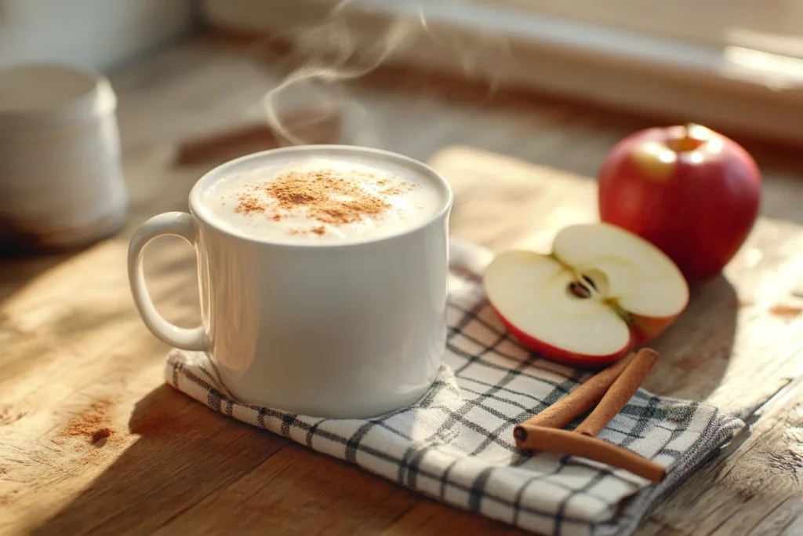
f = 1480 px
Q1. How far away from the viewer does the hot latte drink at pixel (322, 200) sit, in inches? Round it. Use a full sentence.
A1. Seen from the camera, the hot latte drink at pixel (322, 200) lies at a depth of 20 in.

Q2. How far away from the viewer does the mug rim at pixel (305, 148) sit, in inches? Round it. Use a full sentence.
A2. Seen from the camera, the mug rim at pixel (305, 148) lies at a depth of 22 in.

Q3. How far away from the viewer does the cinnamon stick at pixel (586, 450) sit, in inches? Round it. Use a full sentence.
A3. Seen from the camera, the cinnamon stick at pixel (586, 450) lies at a depth of 19 in.

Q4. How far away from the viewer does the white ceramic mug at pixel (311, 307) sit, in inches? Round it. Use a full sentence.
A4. Seen from the camera, the white ceramic mug at pixel (311, 307) lies at a depth of 19 in.

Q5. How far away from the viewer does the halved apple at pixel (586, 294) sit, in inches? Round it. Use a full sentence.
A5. Seen from the camera, the halved apple at pixel (586, 294) lies at a depth of 23 in.

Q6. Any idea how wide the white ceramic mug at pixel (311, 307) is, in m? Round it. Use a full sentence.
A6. Width-wise, the white ceramic mug at pixel (311, 307) comes in at 0.09 m.

